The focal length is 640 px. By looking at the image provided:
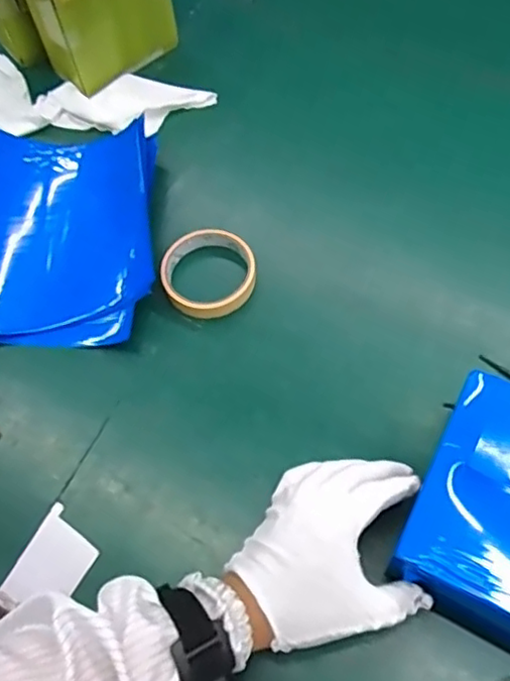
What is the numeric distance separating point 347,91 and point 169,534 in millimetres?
494

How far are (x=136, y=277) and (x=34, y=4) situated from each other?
0.33 meters

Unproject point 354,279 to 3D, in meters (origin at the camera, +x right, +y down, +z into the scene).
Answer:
(0.092, -0.056, 0.590)

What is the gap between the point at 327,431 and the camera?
52.8cm

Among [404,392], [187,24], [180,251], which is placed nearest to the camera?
[404,392]

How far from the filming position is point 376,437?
1.703ft

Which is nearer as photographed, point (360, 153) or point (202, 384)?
point (202, 384)

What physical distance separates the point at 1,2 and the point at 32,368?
0.43 meters

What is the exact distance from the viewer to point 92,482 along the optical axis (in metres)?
0.51

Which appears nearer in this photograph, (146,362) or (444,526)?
(444,526)

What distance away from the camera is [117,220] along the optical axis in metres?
0.60

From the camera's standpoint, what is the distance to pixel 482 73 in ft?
2.29

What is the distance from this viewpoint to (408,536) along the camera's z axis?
1.342 feet

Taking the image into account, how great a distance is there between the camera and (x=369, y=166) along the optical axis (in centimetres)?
65.1

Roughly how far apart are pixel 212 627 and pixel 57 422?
0.22m

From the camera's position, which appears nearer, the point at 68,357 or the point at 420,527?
the point at 420,527

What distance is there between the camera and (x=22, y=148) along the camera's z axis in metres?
0.66

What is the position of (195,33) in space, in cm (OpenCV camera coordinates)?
(-7.2, -36.9, 74.6)

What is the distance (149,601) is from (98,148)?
405 mm

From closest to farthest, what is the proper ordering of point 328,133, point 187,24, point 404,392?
1. point 404,392
2. point 328,133
3. point 187,24

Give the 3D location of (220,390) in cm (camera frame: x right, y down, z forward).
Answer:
(-2.9, 4.2, 54.1)

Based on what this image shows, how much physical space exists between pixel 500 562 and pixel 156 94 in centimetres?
55.7

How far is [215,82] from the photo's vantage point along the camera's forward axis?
2.332 feet
